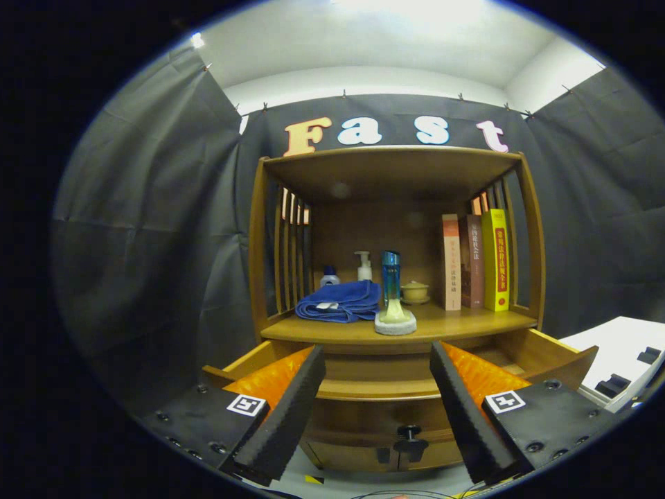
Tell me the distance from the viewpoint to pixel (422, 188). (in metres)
about 0.613 metres

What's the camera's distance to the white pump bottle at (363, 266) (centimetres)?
about 72.9 centimetres

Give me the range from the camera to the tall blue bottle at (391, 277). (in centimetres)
about 67.6 centimetres

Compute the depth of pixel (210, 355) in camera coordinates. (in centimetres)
about 89.5 centimetres

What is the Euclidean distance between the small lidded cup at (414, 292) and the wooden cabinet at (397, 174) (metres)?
about 0.388 metres

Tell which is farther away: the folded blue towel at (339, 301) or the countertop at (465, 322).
the folded blue towel

